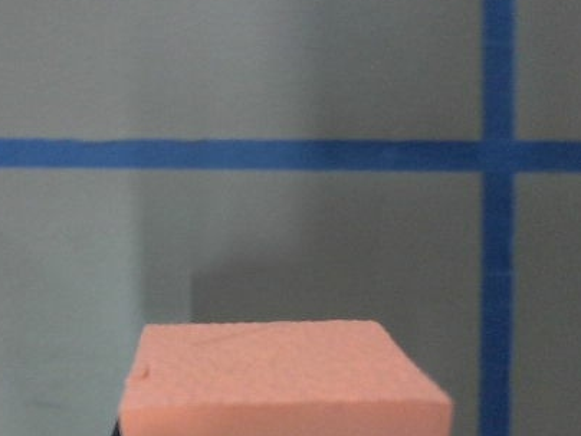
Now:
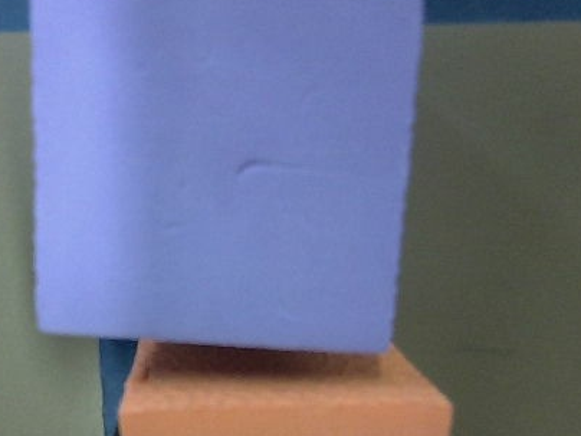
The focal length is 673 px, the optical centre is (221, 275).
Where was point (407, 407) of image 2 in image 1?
moved
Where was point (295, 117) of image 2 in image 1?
out of view
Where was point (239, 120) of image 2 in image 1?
out of view
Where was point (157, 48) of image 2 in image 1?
out of view
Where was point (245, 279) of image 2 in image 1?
out of view
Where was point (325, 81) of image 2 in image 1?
out of view
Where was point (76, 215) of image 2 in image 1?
out of view
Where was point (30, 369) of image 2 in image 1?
out of view
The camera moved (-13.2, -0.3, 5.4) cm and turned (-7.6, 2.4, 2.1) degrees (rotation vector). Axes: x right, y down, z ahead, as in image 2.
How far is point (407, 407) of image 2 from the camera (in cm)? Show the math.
Same point in image 1: it moved, so can't triangulate
Depth by eye ≈ 11.3 cm
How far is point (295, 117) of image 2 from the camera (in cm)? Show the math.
Same point in image 1: out of view, so can't triangulate
Depth by eye ≈ 10.2 cm
